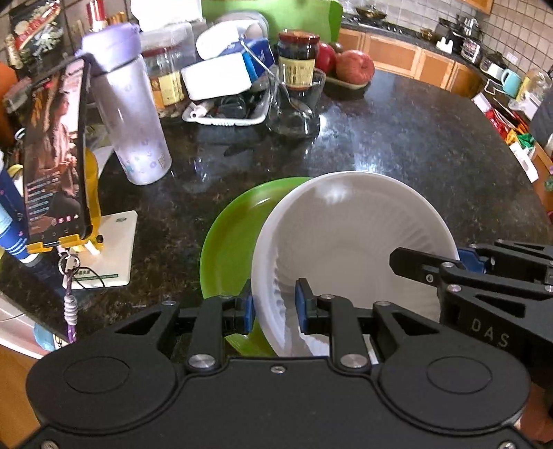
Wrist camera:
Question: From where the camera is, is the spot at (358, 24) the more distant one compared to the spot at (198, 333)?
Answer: yep

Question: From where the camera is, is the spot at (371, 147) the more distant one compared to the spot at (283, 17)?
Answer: nope

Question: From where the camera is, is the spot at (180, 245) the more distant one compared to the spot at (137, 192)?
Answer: nope

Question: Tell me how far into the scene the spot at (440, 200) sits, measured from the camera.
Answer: 278 mm

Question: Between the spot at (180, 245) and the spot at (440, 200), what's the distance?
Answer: 303 mm

